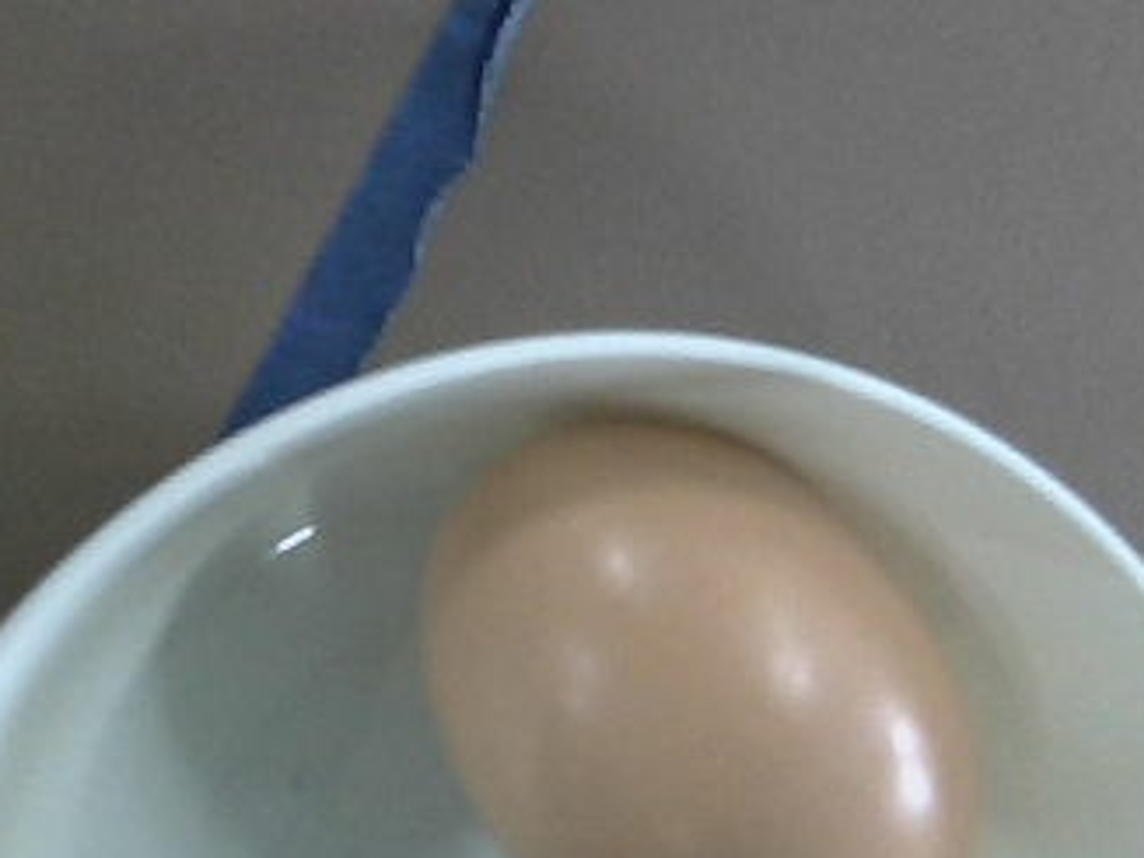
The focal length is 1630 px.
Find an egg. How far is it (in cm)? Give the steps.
Pixel: (701, 716)
Endpoints: (511, 857), (886, 576)
Apparent span = √((886 − 511)² + (857 − 576)²) = 469 px
Actual span ≈ 4.2 cm
Depth = focal length × actual span / apparent span = 1630 × 4.2 / 469 = 14.6 cm
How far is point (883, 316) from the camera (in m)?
0.178
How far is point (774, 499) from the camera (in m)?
0.147
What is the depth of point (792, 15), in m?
0.176
